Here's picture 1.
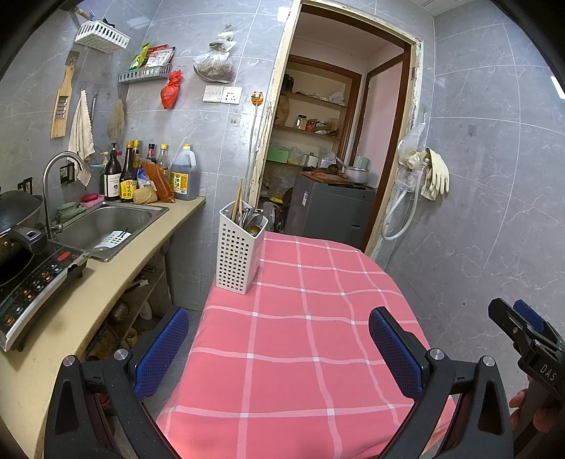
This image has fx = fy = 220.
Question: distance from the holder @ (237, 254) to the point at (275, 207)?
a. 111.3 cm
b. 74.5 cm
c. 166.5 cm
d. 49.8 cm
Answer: c.

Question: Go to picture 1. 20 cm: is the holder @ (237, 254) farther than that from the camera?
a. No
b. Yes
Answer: b.

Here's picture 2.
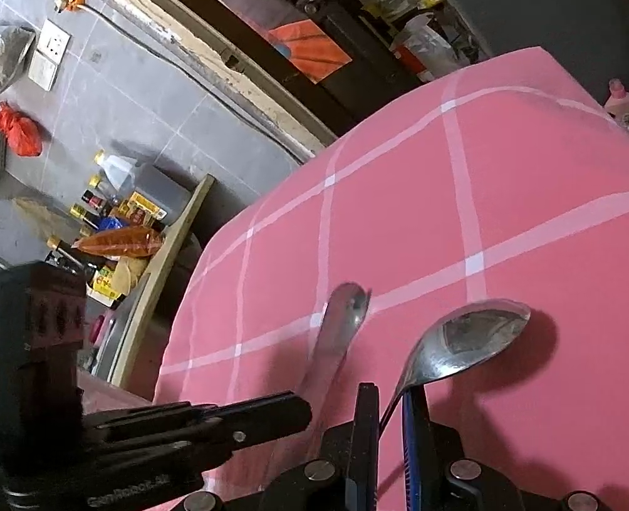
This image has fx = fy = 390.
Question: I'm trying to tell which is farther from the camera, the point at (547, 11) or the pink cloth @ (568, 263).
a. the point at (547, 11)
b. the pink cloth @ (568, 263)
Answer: a.

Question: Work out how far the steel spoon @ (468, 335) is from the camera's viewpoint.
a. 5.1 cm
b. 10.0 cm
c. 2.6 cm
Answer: b.

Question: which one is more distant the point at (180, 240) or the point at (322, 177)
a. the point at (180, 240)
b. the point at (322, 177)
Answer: a.

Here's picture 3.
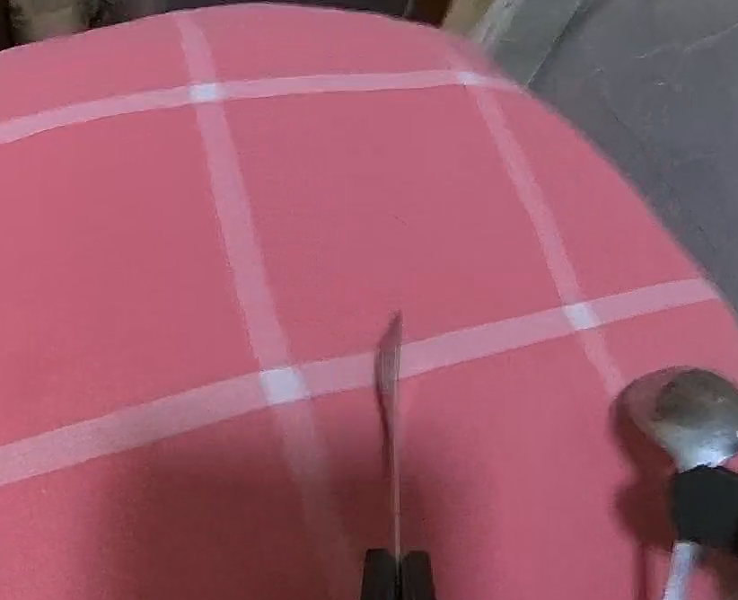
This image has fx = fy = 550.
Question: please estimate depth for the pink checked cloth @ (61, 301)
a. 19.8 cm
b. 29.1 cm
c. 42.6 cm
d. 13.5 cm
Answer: d.

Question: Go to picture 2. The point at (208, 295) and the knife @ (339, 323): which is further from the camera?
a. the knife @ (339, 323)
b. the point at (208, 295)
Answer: b.

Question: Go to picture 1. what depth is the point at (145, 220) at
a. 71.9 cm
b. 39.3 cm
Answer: a.

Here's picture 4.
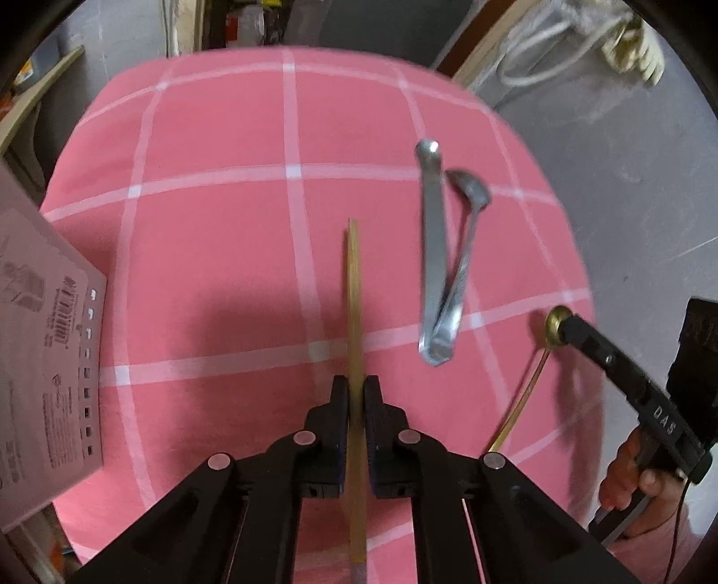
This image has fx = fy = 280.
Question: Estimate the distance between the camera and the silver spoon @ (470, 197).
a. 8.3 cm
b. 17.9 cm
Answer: b.

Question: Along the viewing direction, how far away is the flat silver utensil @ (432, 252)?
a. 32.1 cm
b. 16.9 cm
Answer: b.

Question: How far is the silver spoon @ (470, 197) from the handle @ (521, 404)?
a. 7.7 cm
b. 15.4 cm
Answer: b.

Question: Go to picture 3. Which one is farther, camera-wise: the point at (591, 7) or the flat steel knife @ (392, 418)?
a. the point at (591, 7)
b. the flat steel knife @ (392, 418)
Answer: a.

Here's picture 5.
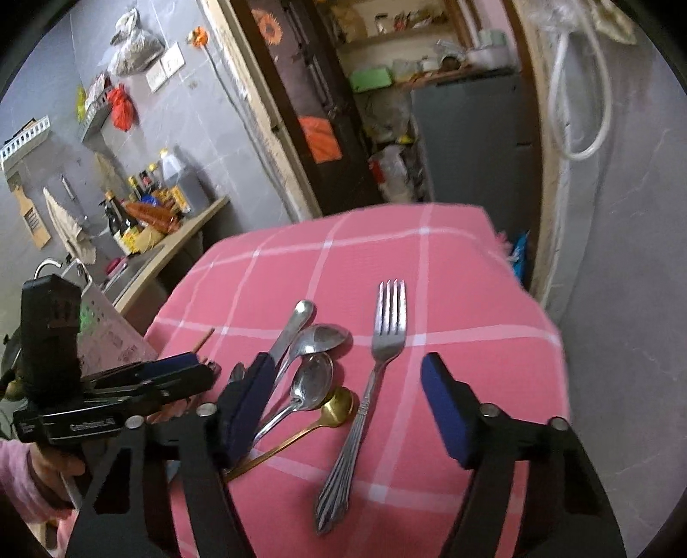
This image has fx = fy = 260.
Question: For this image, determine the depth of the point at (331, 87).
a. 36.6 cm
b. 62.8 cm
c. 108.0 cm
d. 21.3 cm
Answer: c.

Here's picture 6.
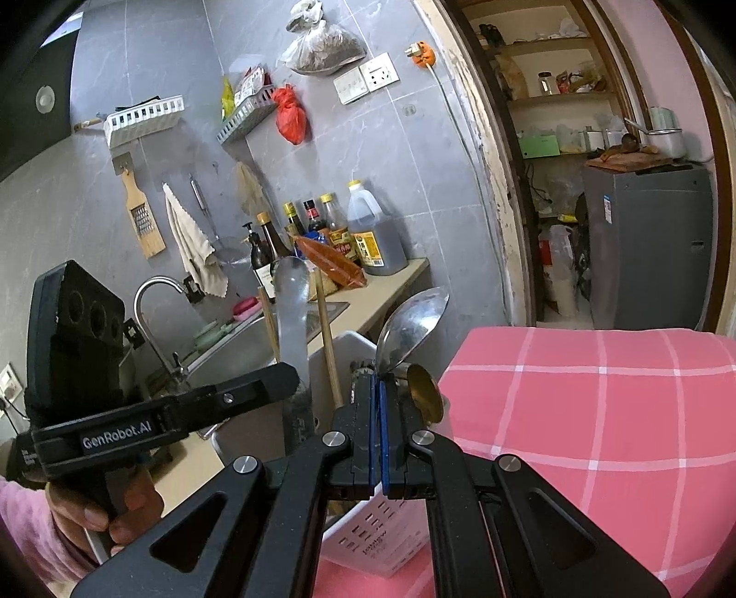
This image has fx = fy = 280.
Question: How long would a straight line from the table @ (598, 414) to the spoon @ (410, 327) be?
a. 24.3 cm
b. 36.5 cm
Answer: a.

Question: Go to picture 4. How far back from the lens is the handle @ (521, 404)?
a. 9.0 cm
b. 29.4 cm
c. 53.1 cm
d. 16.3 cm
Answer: d.

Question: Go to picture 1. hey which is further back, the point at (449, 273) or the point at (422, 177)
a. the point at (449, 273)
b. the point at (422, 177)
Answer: b.

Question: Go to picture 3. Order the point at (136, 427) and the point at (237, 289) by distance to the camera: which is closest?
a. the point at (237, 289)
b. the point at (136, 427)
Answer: b.

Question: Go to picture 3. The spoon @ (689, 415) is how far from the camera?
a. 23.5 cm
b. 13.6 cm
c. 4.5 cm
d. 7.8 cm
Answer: b.

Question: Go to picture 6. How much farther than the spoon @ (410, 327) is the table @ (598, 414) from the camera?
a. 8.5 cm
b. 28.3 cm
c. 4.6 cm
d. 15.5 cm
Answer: a.

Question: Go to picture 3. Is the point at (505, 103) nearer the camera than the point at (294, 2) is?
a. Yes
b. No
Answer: a.

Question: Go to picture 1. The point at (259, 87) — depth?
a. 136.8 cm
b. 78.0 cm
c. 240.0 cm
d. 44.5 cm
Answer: b.

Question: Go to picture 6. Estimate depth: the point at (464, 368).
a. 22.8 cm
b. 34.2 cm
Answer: b.

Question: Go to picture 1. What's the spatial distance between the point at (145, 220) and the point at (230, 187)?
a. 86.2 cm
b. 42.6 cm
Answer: b.

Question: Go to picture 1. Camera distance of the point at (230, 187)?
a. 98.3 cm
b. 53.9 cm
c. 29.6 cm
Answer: a.

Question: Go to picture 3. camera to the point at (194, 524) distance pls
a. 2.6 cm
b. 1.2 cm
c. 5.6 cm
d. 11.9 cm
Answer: d.

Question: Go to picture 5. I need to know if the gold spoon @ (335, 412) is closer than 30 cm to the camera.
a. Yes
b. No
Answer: a.

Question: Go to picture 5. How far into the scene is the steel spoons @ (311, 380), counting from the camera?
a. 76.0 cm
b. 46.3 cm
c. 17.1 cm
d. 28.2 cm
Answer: c.

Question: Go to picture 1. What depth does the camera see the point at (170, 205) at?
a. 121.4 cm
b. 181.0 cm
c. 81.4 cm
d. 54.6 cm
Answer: c.

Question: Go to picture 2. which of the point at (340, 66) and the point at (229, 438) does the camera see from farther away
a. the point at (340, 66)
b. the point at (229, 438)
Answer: a.

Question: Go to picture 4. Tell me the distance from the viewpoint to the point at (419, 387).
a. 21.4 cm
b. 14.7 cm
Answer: b.

